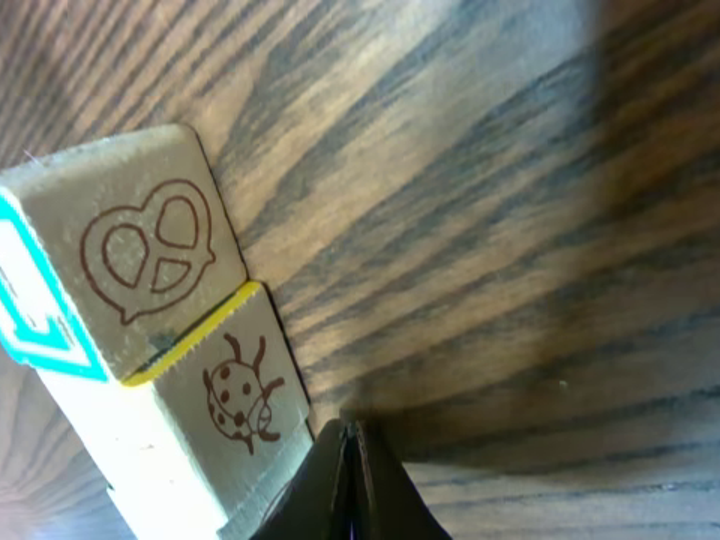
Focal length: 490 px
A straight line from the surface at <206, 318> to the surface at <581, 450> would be 6.2 centimeters long.
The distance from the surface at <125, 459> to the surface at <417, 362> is 5.3 centimeters.
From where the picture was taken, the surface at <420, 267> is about 7.1 centimeters away.
